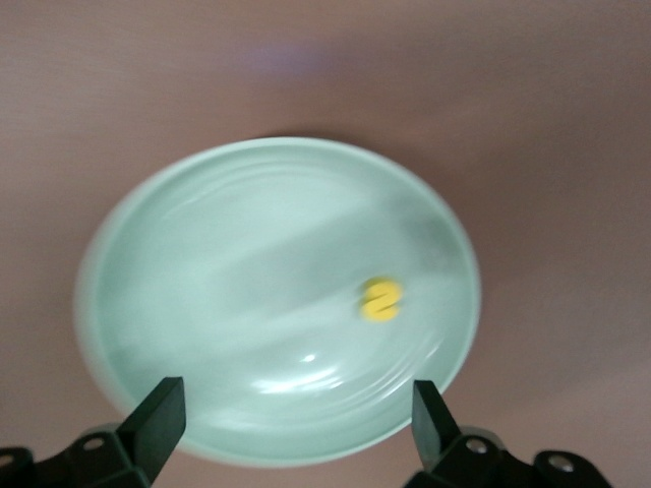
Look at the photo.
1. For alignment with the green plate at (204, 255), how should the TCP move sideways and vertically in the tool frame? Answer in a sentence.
The sideways and vertical offset from the gripper's axis to the green plate at (204, 255) is 52 millimeters left and 50 millimeters up.
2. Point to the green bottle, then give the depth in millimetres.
I can't answer that: there isn't a green bottle in the photo.
